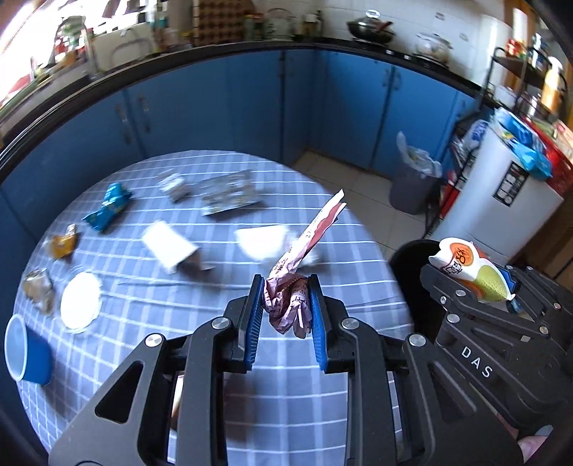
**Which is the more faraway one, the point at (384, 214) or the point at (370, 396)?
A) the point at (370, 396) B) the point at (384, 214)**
B)

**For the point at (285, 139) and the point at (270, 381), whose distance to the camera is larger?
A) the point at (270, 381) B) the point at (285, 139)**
B)

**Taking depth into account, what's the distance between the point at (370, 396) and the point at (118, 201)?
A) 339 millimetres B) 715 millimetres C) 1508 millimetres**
A)

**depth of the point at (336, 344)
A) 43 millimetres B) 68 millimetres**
B)

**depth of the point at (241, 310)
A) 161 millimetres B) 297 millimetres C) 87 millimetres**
C)

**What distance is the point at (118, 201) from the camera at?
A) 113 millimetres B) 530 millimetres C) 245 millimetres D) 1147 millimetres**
C)

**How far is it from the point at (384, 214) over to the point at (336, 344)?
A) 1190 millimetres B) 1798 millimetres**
A)

